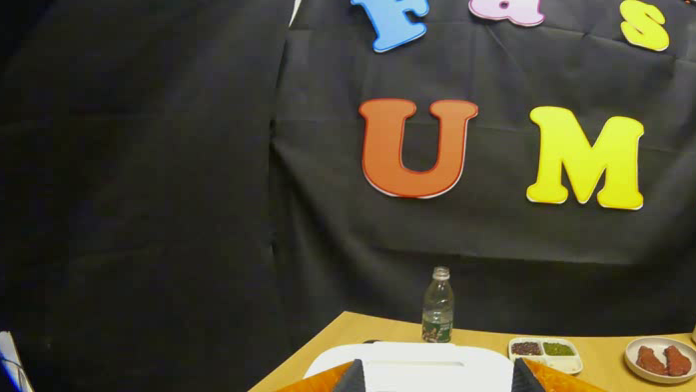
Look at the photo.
<question>distance camera the small divided tray seen at column 544, row 351
Give it in cm. Format: JSON</question>
<answer>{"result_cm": 46.8}</answer>
<question>Depth of point column 211, row 59 from the viewer (cm)? Format: JSON</question>
<answer>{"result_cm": 71.4}</answer>
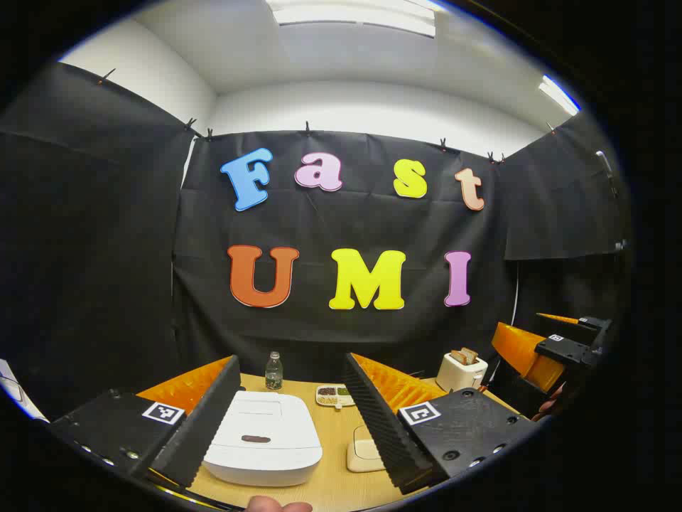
<question>distance camera point column 454, row 124
Give it in cm. Format: JSON</question>
<answer>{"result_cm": 123.4}</answer>
<question>Depth of point column 247, row 101 from the viewer (cm)? Format: JSON</question>
<answer>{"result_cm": 135.3}</answer>
